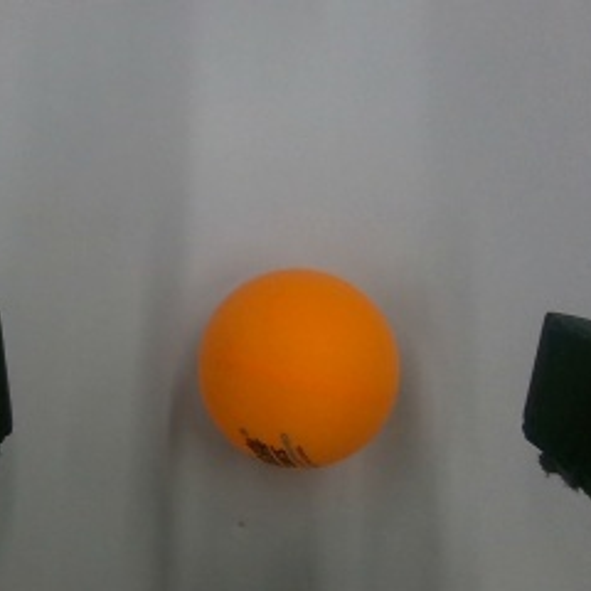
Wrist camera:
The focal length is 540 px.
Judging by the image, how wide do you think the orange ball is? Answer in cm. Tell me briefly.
4.0cm

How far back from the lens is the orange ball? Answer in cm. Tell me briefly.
Roughly 9.7cm.

